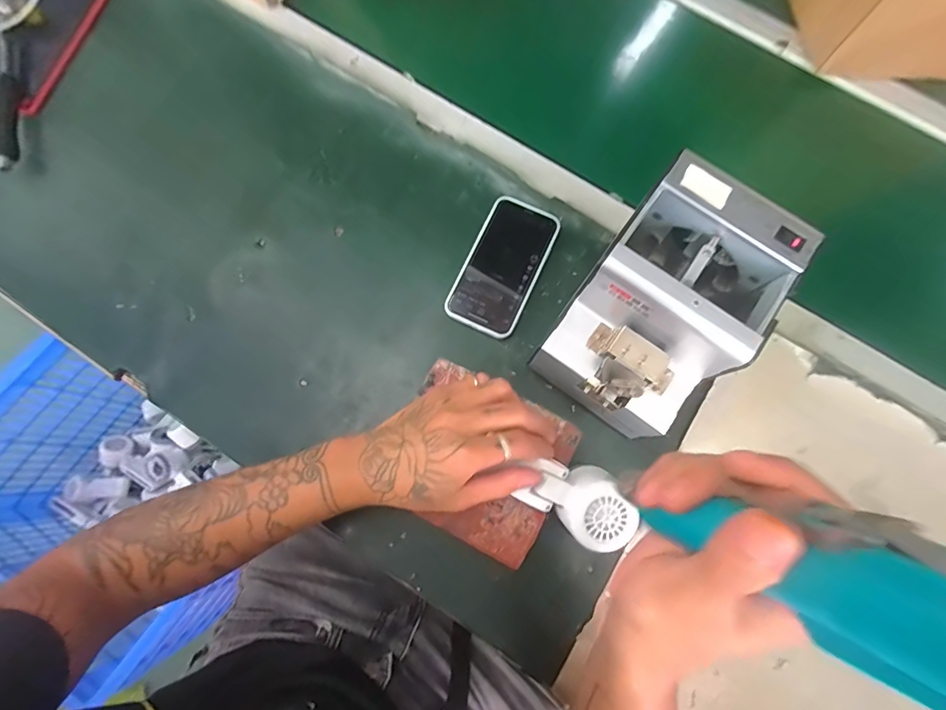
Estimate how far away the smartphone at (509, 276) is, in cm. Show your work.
Edge pixels: (531, 206), (473, 329)
Actual size across the line of sight ≈ 14.1 cm
Size in pixels = √((531 − 473)² + (329 − 206)²) = 136 px
Focal length ≈ 450 px
Distance = focal length × actual size / size in pixels = 450 × 14.1 / 136 = 46.7 cm
